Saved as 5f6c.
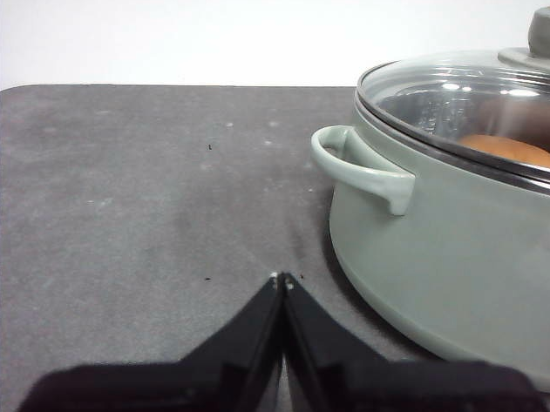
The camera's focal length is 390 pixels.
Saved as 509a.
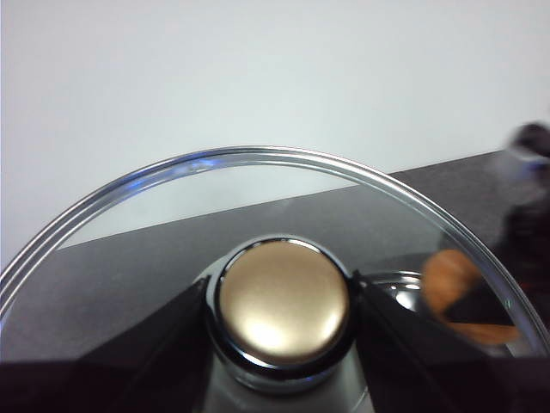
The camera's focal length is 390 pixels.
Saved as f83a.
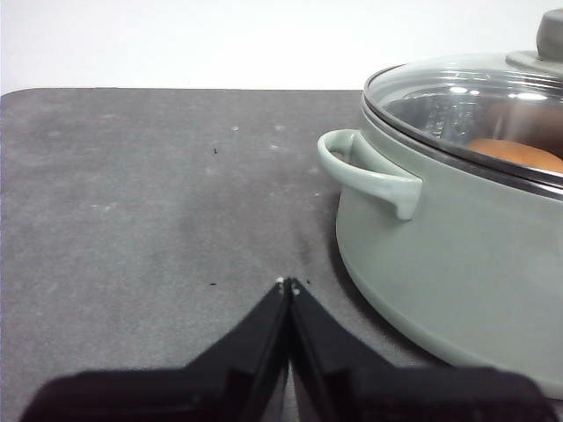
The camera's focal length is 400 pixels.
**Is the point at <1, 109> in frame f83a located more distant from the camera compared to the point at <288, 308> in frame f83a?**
Yes.

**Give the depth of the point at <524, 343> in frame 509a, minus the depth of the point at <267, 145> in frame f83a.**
-377 mm.

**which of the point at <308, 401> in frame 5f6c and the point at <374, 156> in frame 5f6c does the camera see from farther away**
The point at <374, 156> in frame 5f6c.

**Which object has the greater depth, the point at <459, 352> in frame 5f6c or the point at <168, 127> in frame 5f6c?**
The point at <168, 127> in frame 5f6c.

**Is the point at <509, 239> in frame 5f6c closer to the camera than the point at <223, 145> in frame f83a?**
Yes.

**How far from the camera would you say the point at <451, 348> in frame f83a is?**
Approx. 221 mm.

